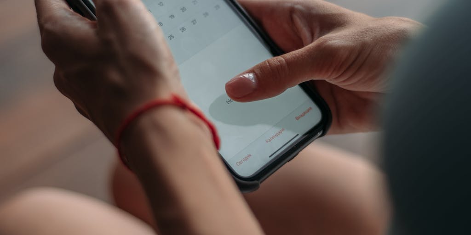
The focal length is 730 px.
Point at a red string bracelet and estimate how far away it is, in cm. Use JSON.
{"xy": [158, 103], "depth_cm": 43.8}
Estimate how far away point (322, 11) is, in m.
0.655
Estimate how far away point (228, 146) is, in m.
0.612
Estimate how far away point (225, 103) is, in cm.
62.1
